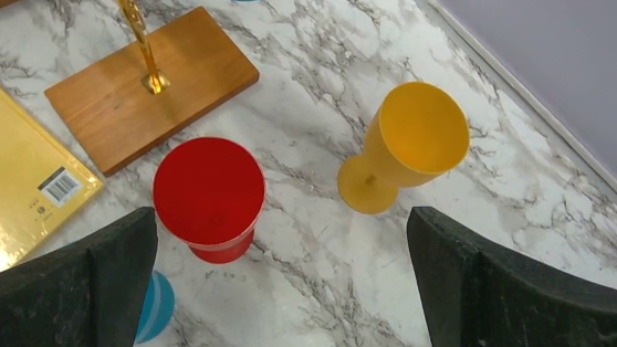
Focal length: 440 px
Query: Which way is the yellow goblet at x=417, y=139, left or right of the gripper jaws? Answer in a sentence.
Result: To reach the yellow goblet at x=417, y=139, the hand has to go right.
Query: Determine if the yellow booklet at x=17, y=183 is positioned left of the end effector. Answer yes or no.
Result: yes
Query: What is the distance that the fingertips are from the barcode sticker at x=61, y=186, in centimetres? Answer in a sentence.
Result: The barcode sticker at x=61, y=186 sits 38.9 cm from the gripper's fingertips.
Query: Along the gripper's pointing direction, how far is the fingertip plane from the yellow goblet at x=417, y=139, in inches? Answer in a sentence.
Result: For the fingertips to be even with the yellow goblet at x=417, y=139, the arm must advance 7.9 in.
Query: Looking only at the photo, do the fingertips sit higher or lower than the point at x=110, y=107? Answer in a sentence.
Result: In the photo, the fingertips appear lower than the point at x=110, y=107.
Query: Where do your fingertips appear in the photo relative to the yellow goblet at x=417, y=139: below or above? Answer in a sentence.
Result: The fingertips appear below the yellow goblet at x=417, y=139 in the photo.
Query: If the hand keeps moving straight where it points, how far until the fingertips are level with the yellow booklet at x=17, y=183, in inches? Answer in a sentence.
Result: Along the gripper's pointing direction, the yellow booklet at x=17, y=183 lies ahead of the fingertips by 7.4 in.
